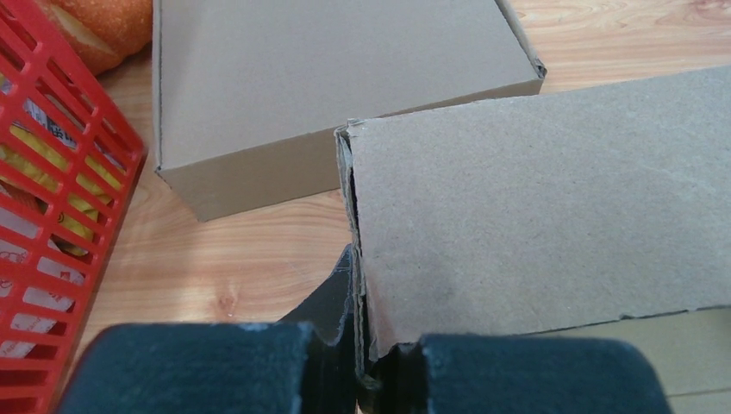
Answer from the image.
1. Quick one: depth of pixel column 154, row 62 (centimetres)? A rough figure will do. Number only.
27
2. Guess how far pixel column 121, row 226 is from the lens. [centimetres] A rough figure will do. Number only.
29
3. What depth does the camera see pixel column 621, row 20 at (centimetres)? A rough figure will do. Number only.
34
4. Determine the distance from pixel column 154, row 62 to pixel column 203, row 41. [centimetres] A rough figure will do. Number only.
4
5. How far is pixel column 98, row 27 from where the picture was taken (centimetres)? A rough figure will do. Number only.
29
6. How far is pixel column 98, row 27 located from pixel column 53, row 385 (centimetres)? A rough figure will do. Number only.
26
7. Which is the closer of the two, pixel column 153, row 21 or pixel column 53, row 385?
pixel column 53, row 385
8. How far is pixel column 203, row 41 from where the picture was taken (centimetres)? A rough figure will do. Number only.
28
